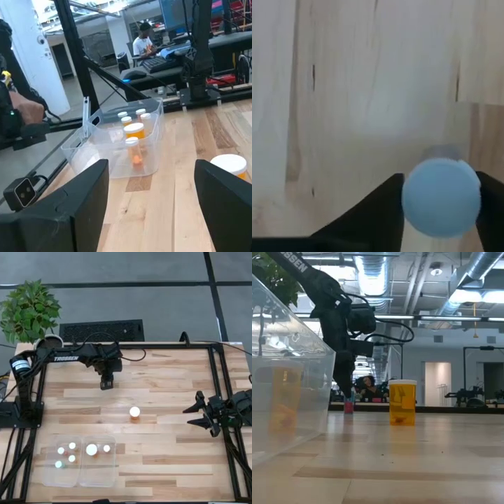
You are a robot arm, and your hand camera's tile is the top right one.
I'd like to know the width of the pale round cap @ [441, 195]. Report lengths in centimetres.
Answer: 2.5 cm
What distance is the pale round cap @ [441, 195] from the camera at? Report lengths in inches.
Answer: 3.4 in
